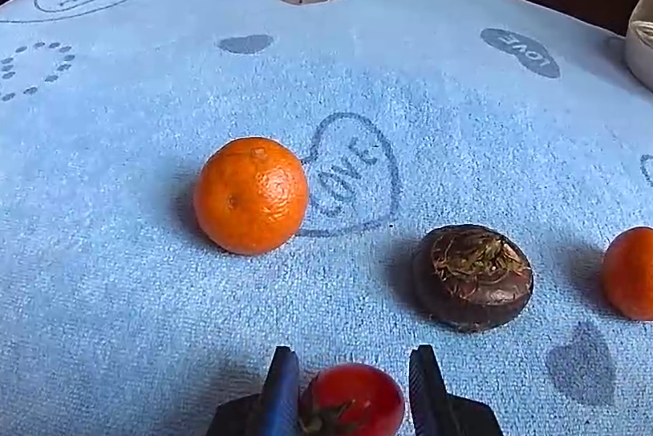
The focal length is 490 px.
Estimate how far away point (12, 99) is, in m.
0.203
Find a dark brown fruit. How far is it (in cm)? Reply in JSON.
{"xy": [472, 279], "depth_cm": 15.4}
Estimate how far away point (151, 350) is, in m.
0.137
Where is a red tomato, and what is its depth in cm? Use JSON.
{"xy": [351, 405], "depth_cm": 11.7}
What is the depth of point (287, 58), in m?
0.271
